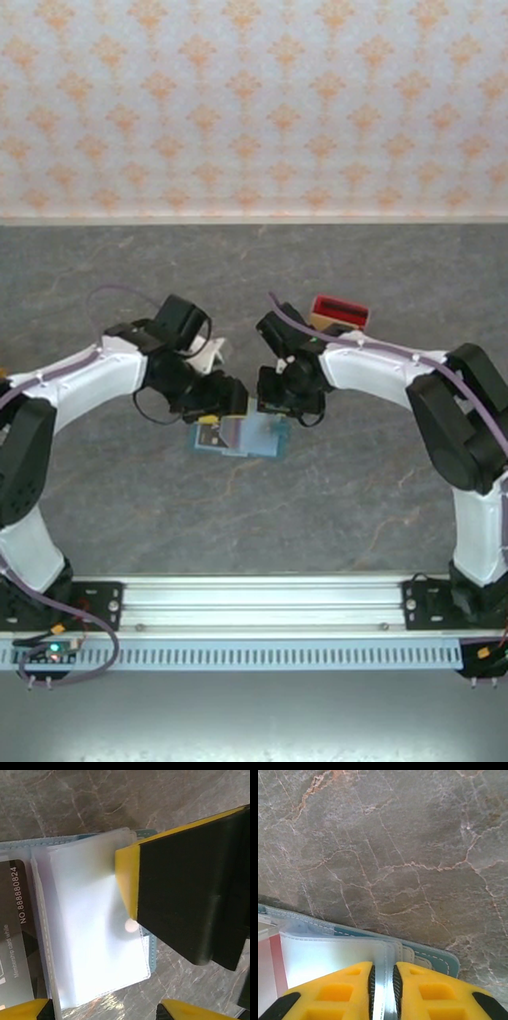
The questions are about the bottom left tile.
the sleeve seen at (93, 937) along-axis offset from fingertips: 2.1 inches
